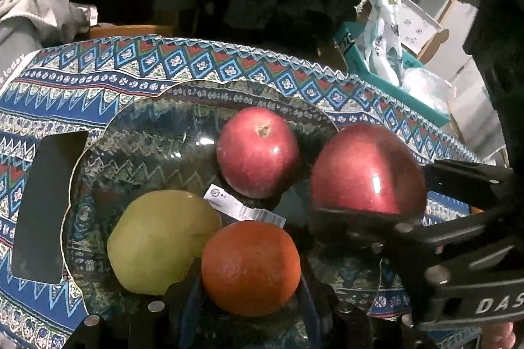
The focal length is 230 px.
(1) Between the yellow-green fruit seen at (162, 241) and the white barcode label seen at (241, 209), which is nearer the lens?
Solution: The yellow-green fruit
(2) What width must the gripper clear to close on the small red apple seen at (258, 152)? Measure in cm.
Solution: 7.1 cm
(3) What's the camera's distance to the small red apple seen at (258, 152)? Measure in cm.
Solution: 15.9 cm
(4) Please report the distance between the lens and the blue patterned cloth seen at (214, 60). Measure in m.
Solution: 0.240 m
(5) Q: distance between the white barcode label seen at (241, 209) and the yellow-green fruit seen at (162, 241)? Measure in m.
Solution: 0.089 m
